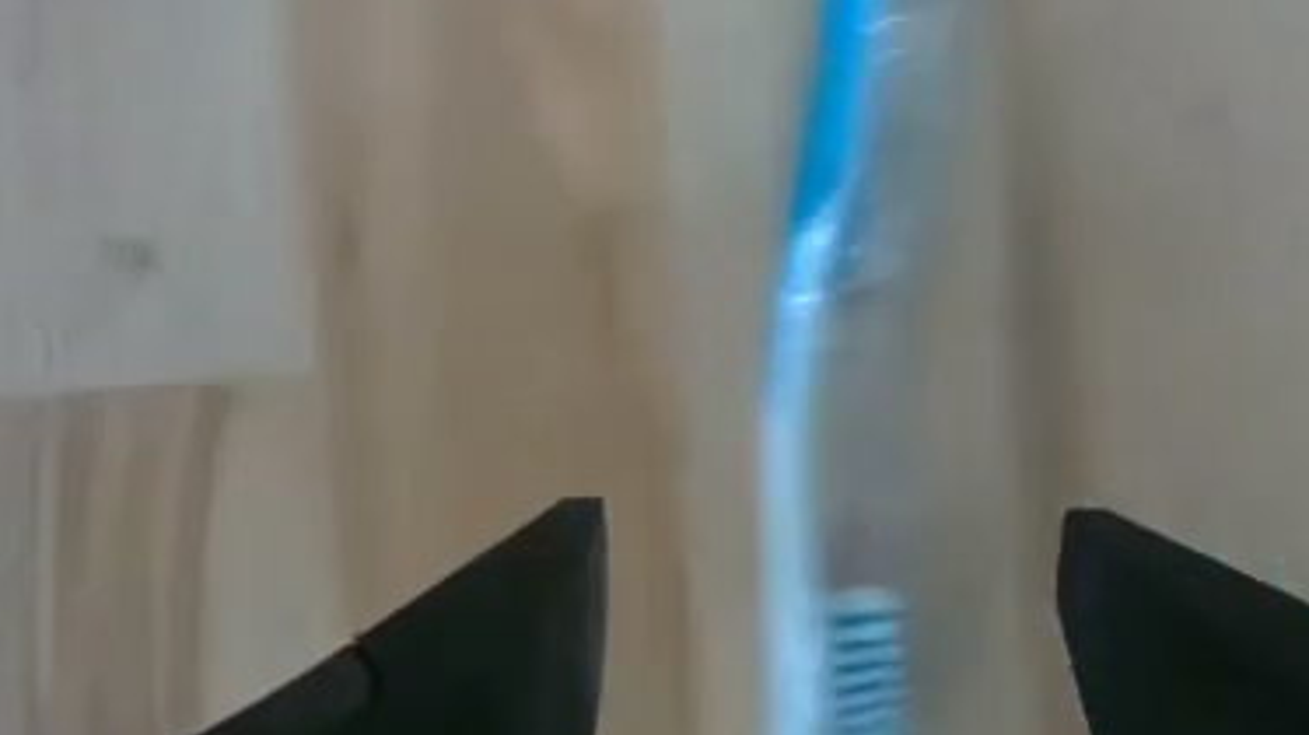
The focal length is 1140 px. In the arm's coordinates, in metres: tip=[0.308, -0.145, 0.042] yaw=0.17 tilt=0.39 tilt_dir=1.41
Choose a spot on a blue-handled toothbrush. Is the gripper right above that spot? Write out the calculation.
Blue-handled toothbrush: at (792, 449)
Going straight down, the gripper lands at: (776, 511)
Offset right in the picture ≈ 0.002 m
Offset up in the picture ≈ 0.008 m
Picture right, in the arm's axes = (cos(yaw), sin(yaw)) = (cos(0.17), sin(0.17)) = (0.986, 0.169)
Picture up, in the arm's axes = (-sin(yaw), cos(yaw)) = (-0.169, 0.986)
Move = offset right · picture right + offset up · picture up = 0.002 · (0.986, 0.169) + 0.008 · (-0.169, 0.986) = (0.001, 0.008) m
New position = tip + move = (0.308, -0.145) + (0.001, 0.008) = (0.309, -0.137) m
Distance to move = √(0.001² + 0.008²) = 0.008 m
Lined up (within 0.02 m)? 0.008 < 0.02, so yes
